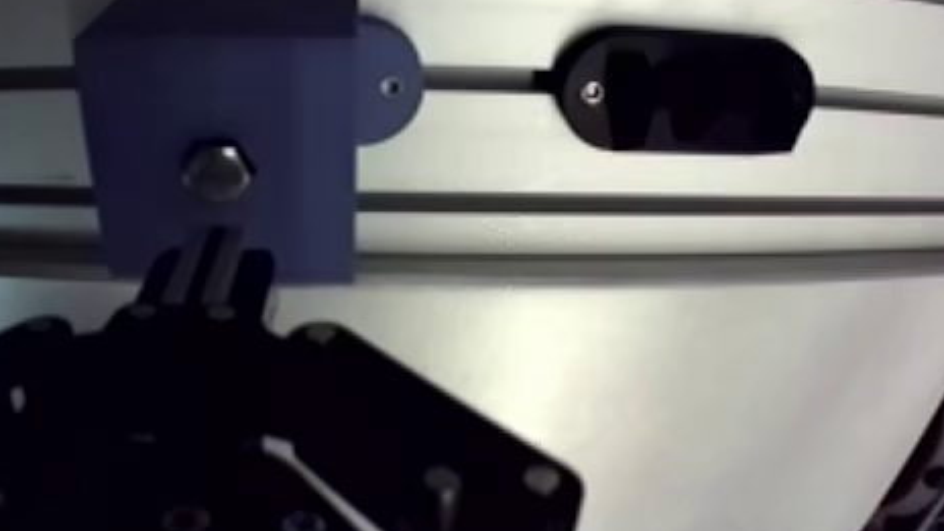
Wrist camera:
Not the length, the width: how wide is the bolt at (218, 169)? Something like 1.8 cm.
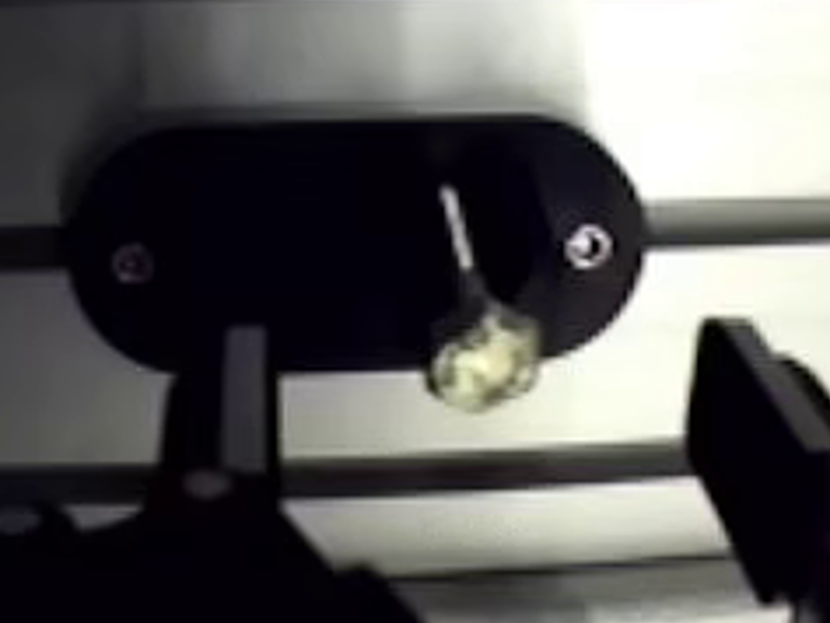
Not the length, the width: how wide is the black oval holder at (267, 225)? Something like 4.3 cm.
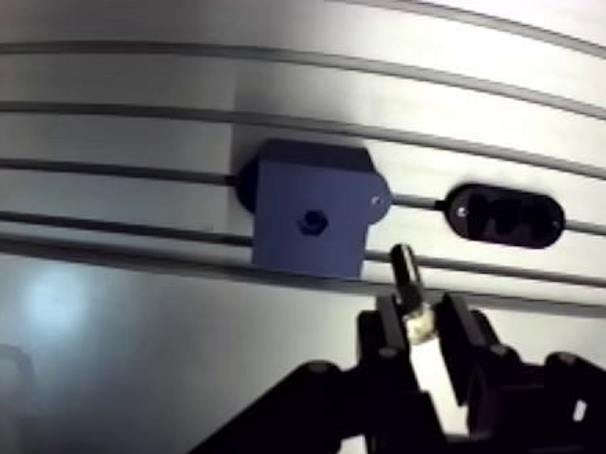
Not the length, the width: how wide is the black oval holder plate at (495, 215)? Something like 4.3 cm.
